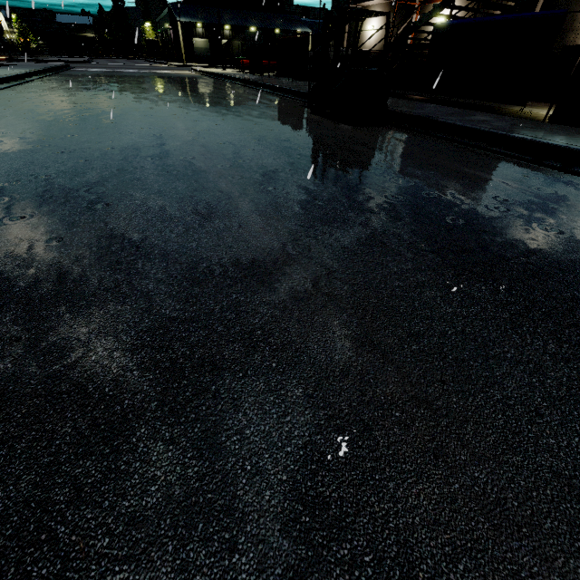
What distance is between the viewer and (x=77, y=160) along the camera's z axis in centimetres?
423

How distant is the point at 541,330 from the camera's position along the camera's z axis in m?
1.79

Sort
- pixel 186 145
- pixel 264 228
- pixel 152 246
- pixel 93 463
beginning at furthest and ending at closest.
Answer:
pixel 186 145 > pixel 264 228 > pixel 152 246 > pixel 93 463

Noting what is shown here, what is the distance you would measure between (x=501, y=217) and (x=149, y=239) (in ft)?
11.8

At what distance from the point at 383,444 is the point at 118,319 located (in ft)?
5.21

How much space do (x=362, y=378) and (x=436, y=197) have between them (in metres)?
3.00

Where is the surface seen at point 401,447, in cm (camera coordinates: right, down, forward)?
(47, 66, 121)

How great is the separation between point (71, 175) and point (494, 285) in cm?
482

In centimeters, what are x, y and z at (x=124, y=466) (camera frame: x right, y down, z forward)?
(-64, 68, 112)

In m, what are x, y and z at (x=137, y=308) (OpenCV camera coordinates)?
(-0.96, 0.12, 1.82)

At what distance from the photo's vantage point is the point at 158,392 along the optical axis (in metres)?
1.37

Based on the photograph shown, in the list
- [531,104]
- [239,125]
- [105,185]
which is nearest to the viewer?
[105,185]

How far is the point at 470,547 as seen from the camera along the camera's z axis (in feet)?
3.17

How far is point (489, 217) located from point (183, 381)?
11.2ft

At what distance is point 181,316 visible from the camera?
1.78 meters

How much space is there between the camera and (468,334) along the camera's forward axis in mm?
1741

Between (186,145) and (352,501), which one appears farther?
(186,145)

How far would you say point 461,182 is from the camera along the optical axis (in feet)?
13.3

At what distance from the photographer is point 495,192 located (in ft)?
12.4

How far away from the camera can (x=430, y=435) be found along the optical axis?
1.26 meters

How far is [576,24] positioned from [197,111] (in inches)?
650

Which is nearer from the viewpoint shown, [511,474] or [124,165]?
[511,474]
